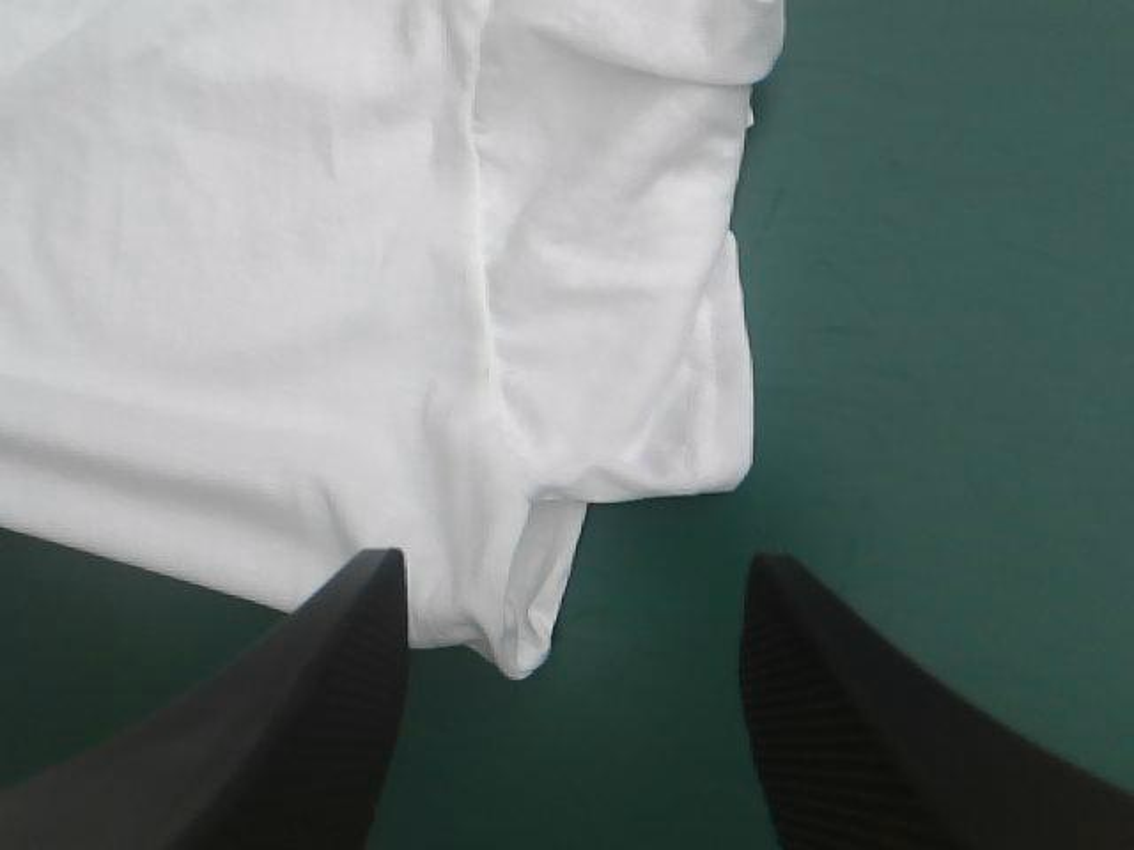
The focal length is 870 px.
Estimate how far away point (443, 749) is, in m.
0.29
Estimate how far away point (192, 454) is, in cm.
30.3
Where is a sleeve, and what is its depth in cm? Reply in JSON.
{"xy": [612, 105], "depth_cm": 28.5}
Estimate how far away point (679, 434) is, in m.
0.28
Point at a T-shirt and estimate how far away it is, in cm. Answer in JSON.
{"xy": [367, 273], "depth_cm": 29.6}
